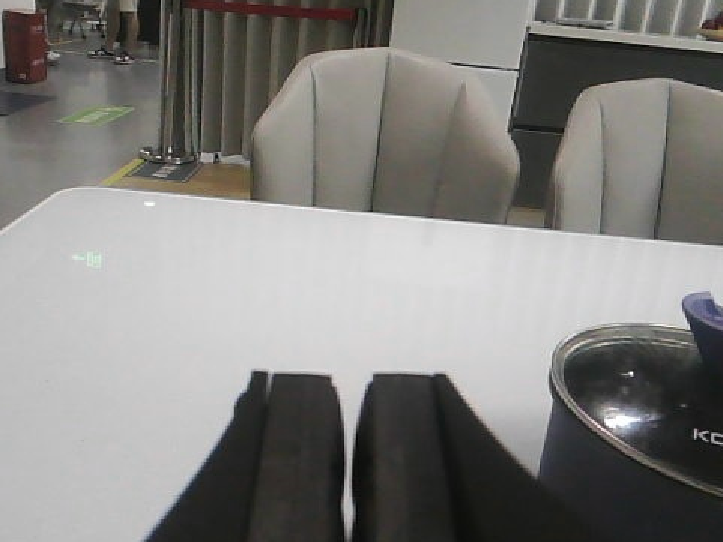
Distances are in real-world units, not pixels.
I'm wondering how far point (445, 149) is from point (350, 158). 18 centimetres.
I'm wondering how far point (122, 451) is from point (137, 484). 3 centimetres.
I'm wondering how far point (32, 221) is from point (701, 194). 113 centimetres.
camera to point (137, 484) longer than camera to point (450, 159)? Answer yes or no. No.
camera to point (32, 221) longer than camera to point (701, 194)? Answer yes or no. No.
